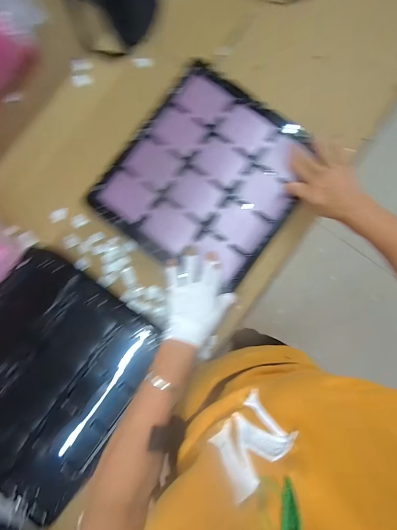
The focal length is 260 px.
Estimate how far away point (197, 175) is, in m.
0.485
